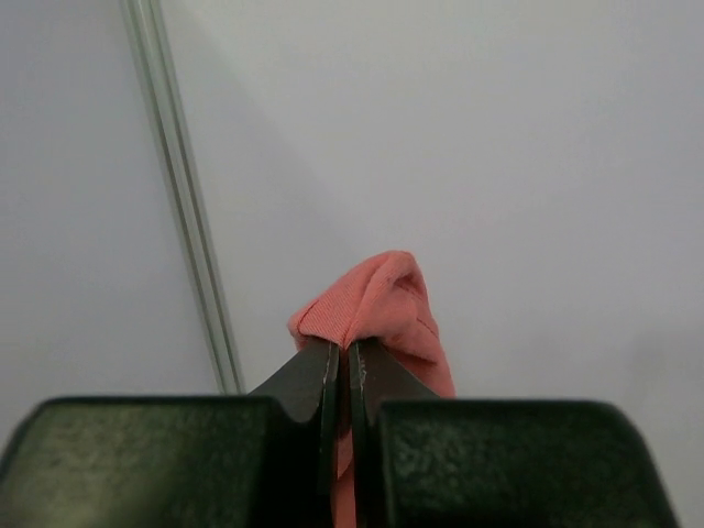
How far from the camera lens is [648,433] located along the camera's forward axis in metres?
0.50

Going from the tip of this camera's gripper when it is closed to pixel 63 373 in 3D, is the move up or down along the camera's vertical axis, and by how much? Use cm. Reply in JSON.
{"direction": "down", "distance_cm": 8.9}

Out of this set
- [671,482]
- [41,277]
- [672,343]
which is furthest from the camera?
[671,482]

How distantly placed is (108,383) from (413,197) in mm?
408

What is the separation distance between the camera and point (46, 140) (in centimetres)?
41.0

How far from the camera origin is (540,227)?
45.4cm

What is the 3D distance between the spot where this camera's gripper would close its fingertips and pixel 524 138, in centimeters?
36.3

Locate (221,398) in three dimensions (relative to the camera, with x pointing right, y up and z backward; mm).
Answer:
(-11, -11, -35)

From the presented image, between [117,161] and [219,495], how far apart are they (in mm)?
544

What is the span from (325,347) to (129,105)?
0.51m

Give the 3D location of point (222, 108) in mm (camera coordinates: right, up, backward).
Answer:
(-162, 198, -528)

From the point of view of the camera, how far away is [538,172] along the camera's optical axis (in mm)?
436

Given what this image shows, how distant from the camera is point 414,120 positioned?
18.08 inches

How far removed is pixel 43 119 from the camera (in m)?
0.41

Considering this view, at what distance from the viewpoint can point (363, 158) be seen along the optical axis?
49.2 cm

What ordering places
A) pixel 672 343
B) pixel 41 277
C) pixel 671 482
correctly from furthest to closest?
pixel 671 482, pixel 672 343, pixel 41 277

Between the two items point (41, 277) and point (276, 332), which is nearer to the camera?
point (41, 277)

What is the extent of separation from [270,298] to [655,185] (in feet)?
1.55

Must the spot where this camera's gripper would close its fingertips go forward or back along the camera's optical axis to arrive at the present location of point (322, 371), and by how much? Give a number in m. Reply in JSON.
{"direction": "back", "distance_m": 0.057}

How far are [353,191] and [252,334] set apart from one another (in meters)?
0.28

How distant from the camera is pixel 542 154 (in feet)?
1.41

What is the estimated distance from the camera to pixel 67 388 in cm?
44.2

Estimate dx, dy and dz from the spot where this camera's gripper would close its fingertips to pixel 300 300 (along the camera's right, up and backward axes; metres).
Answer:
(-0.071, -0.026, -0.446)

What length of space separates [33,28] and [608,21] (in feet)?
1.72

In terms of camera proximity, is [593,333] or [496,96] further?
[593,333]

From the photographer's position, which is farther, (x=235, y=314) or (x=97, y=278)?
(x=235, y=314)

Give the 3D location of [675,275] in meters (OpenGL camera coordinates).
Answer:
(0.326, -0.008, -0.428)
